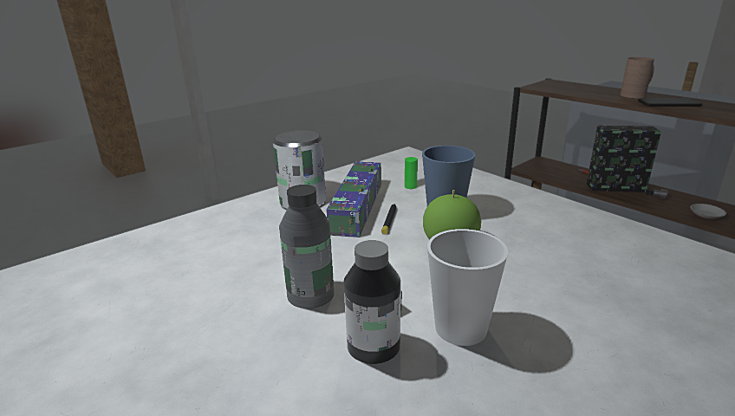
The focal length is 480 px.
What is the distance between the camera and the spot at (156, 359)? Answer in centimetres. Digits only.
Answer: 45.9
What is the distance between the camera and the can at (299, 163)? Answer in centimetres. Digits only.
Answer: 70.6
What is the distance between the camera and the cup at (465, 286)? Answer in centimetres. Digits only.
Answer: 42.6
What is the distance between the camera and the spot at (457, 328)? Answer in centimetres. Digits only.
Answer: 45.5
What is the distance between the camera and the cylinder at (411, 172)? Answer in centimetres. Digits only.
Answer: 79.9
What is the distance between the camera and the box at (354, 199)? Answer in centimetres. Digits only.
Answer: 67.9
Which of these is closer to the viewer: the spot at (289, 185) or the spot at (621, 308)?
Answer: spot at (621, 308)
Looking at this photo, is the spot at (444, 243) farther from the camera than the spot at (640, 159)? Write 1 for yes and 0 for no.
Answer: 0
